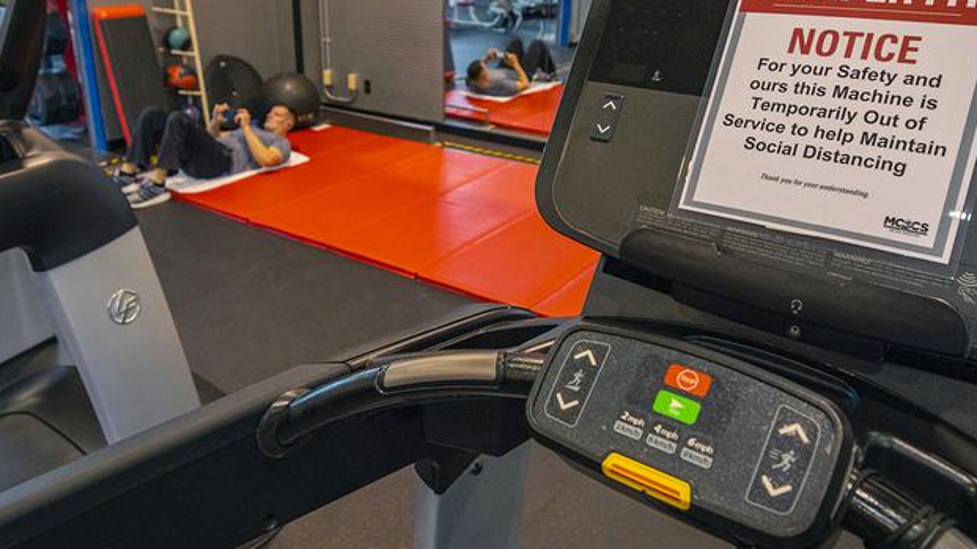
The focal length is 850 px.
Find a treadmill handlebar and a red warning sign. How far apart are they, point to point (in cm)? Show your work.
Treadmill handlebar: pixel (395, 392), depth ≈ 69.8 cm
Red warning sign: pixel (861, 82), depth ≈ 64.6 cm
Offset in the image plane ≈ 43.6 cm
Depth offset = 69.8 − 64.6 = 5.2 cm
Straight-line distance = √(offset in the image plane² + depth offset²) = √(43.6² + 5.2²) = 43.9 cm
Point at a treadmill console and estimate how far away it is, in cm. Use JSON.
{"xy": [696, 436], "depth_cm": 55.8}
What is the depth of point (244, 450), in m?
0.713
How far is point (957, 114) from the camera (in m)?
0.607
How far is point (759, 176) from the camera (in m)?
0.663
